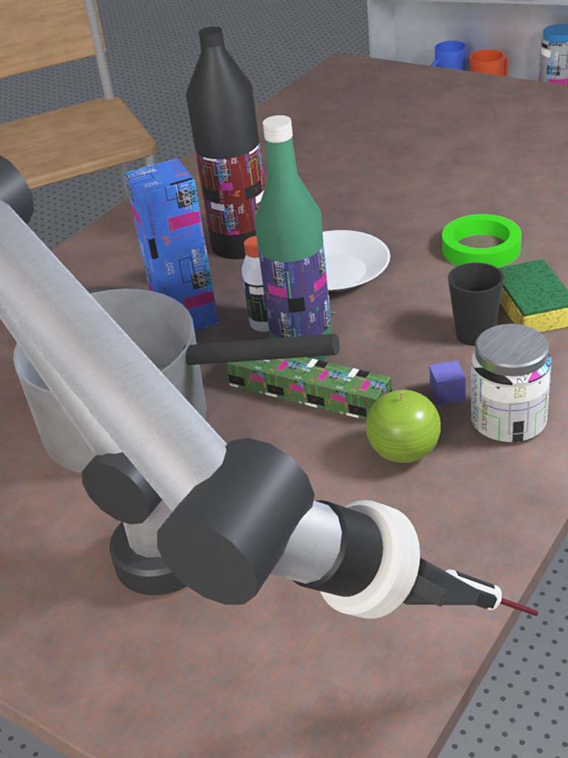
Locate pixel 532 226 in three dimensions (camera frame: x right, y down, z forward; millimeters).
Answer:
(349, -215, 1459)

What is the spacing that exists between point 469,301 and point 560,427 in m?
0.185

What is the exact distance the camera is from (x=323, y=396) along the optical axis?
117.7 centimetres

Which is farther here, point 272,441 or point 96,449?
point 272,441

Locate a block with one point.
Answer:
(447, 383)

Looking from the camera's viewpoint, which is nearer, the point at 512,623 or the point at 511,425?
the point at 512,623

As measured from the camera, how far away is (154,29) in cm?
490.5

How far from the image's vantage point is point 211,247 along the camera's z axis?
1502mm

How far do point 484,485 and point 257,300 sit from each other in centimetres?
38.9

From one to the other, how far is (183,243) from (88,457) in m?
0.298

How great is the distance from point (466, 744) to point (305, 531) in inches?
51.58

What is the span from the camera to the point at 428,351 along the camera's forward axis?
4.118 ft

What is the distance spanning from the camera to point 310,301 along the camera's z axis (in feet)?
3.947

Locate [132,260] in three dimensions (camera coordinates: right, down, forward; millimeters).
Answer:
(-218, -170, 1495)

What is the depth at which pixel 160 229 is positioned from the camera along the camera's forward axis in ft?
4.066

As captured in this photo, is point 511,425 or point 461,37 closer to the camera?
point 511,425

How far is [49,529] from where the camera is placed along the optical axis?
1083 millimetres

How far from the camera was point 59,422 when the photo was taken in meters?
1.102
